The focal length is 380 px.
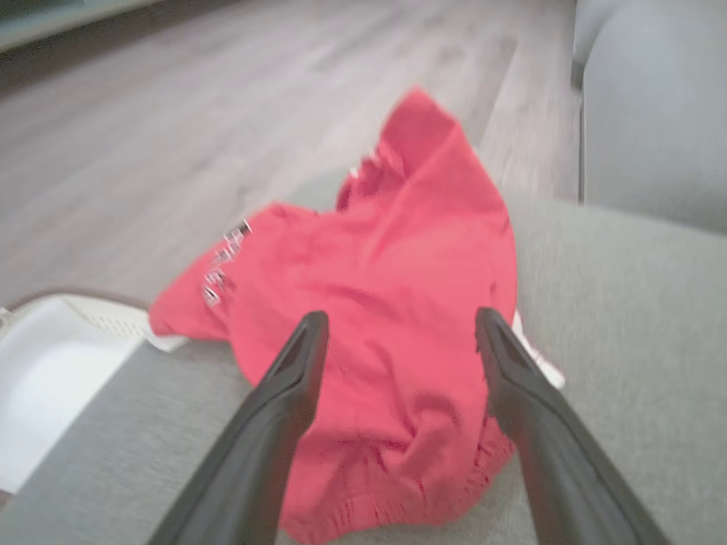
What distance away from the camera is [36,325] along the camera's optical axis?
1.768 ft

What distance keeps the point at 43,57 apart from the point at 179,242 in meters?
1.460

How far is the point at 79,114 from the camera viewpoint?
1.281m

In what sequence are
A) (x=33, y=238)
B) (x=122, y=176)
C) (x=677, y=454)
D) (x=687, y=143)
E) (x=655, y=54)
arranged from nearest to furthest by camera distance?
1. (x=677, y=454)
2. (x=687, y=143)
3. (x=655, y=54)
4. (x=33, y=238)
5. (x=122, y=176)

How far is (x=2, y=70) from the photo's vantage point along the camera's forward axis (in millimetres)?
1545

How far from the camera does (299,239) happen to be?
0.223m

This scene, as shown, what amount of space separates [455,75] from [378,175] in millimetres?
1517

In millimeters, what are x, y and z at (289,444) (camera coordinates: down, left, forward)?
(34, 15, 75)

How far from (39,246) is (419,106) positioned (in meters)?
0.951

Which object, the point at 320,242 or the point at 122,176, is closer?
the point at 320,242

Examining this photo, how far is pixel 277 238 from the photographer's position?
22.4 centimetres

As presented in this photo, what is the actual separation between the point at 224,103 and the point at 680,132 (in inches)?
50.87

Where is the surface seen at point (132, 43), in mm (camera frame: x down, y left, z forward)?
(-1020, 1023, 1767)

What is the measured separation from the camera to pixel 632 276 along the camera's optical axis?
0.242m

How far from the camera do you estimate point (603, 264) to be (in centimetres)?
25.1

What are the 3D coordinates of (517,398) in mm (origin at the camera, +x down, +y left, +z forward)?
(26, -32, 75)

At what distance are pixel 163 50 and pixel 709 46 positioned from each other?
1915 millimetres

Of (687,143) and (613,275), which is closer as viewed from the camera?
(613,275)

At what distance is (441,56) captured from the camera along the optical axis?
1696 mm

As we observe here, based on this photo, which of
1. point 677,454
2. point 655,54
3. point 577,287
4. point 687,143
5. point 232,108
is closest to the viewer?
point 677,454

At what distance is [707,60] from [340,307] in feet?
2.958

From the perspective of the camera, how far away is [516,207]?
31.0 cm

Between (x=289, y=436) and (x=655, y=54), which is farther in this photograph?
(x=655, y=54)
